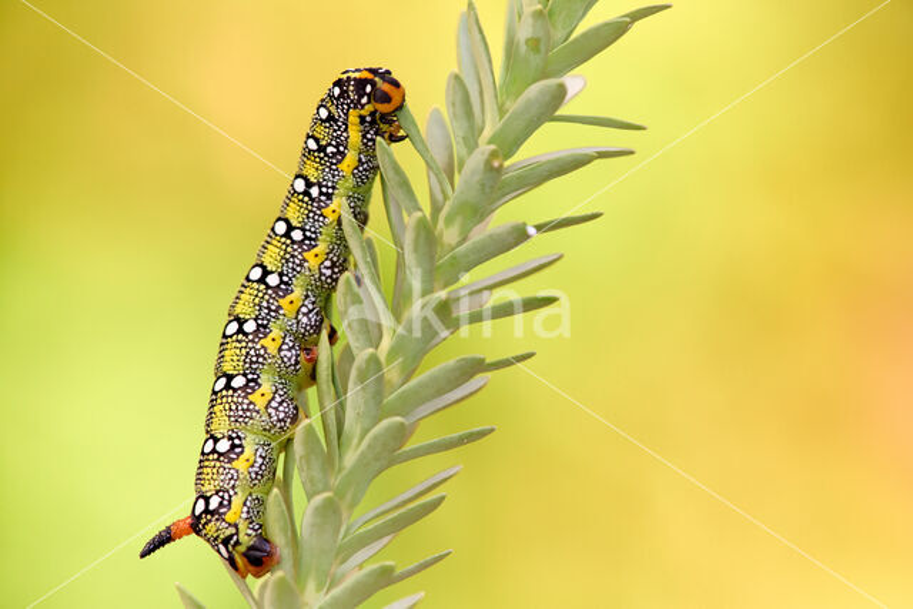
From end to end, how long is the narrow pointed leaf at column 327, row 401, in centimeters? Roughly is fine. Reply in plain English. Estimated 2 cm.
